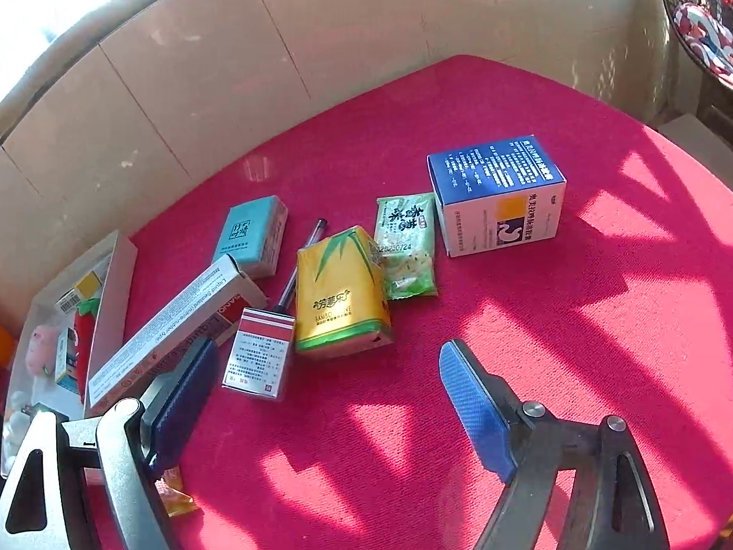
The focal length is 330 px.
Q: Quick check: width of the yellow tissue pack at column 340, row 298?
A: Approximately 5.3 cm.
